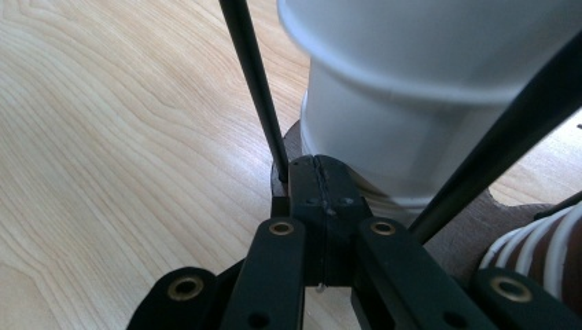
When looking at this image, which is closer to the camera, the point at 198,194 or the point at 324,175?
the point at 324,175

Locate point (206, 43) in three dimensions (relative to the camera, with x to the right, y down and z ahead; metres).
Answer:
(-0.066, -0.095, 0.234)

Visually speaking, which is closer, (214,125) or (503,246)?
(503,246)

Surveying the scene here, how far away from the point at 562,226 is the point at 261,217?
0.12m

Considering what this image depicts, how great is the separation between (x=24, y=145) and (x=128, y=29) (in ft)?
0.40

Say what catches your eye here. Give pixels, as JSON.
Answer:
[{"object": "white cups", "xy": [412, 124]}]

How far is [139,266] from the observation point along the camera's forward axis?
0.15 m

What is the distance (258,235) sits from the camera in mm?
68

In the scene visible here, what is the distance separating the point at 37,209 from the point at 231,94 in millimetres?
135

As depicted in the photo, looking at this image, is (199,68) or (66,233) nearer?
(66,233)

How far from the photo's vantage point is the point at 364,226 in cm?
7.0

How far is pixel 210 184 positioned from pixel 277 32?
135 millimetres

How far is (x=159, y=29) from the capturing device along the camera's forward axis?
248mm

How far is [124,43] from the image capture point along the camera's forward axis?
0.797 feet

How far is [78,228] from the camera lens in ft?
0.54

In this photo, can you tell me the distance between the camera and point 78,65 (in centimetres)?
23.5

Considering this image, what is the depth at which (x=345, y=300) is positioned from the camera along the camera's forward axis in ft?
0.45

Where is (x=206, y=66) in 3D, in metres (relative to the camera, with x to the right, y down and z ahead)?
(-0.062, -0.072, 0.220)
